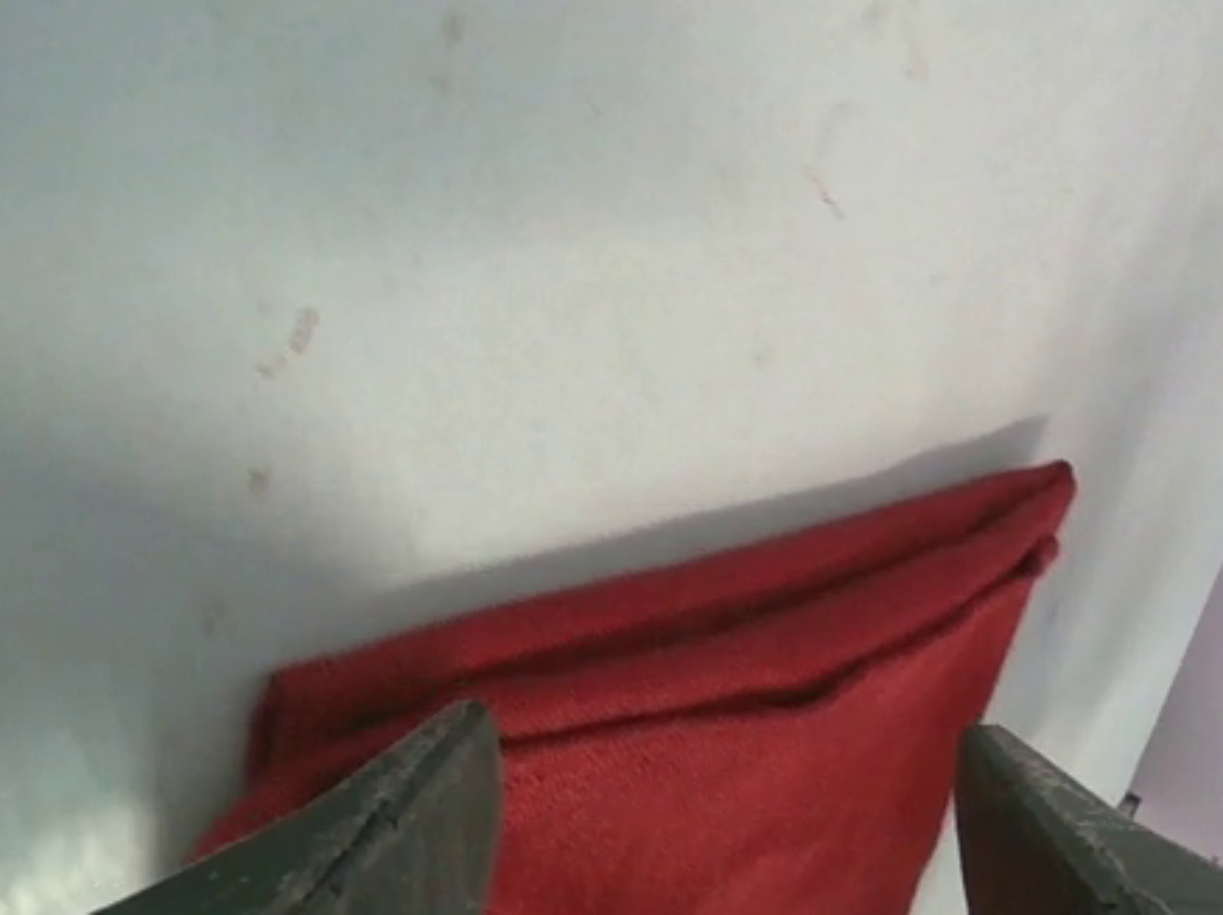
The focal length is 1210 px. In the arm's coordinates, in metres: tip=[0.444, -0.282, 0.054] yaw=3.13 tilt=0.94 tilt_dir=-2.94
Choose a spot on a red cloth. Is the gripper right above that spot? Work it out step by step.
Red cloth: pixel (731, 695)
Going straight down, the gripper lands at: (518, 634)
Gap right in the picture ≈ 0.039 m
Gap up in the picture ≈ -0.040 m
Picture right, in the arm's axes = (cos(yaw), sin(yaw)) = (cos(3.13), sin(3.13)) = (-1.000, 0.012)
Picture up, in the arm's axes = (-sin(yaw), cos(yaw)) = (-0.012, -1.000)
Move = gap right × picture right + gap up × picture up = 0.039 × (-1.000, 0.012) + (-0.040) × (-0.012, -1.000) = (-0.039, 0.040) m
Target = tip + move = (0.444, -0.282) + (-0.039, 0.040) = (0.405, -0.242) m
Length of the move = √((-0.039)² + 0.040²) = 0.056 m
Lined up (within 0.02 m)? 0.056 ≥ 0.02, so no
